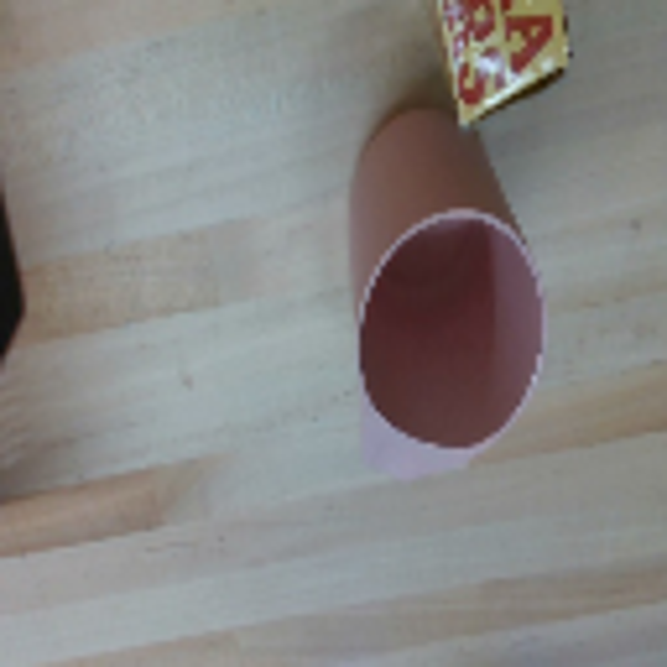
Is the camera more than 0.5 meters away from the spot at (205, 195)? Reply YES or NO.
NO
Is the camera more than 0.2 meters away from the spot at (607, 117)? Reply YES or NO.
YES
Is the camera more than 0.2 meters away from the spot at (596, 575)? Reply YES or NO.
YES
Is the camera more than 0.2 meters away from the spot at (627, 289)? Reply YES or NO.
YES
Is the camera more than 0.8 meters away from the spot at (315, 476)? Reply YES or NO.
NO
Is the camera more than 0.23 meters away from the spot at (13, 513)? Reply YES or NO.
YES
